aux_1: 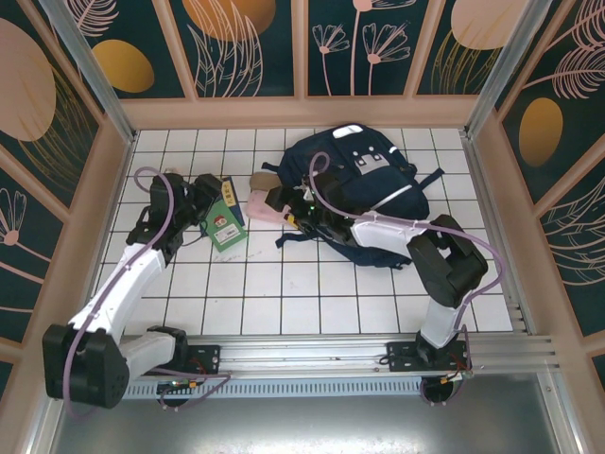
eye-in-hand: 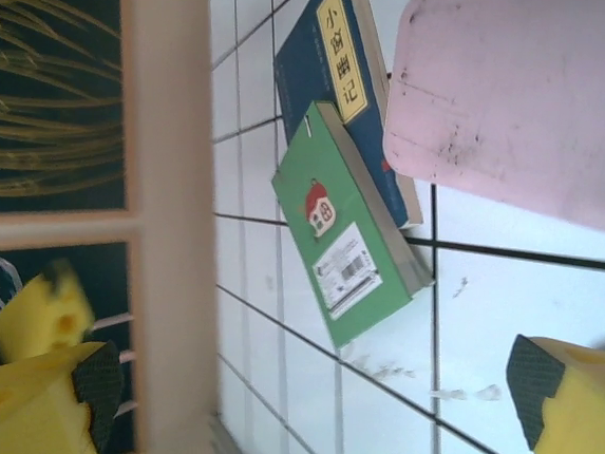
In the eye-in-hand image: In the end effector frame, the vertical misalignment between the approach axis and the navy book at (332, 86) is 1.8 centimeters up.
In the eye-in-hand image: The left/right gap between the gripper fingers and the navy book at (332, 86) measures 1.6 centimeters right.
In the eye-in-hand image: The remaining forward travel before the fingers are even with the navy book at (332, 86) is 23.2 centimeters.
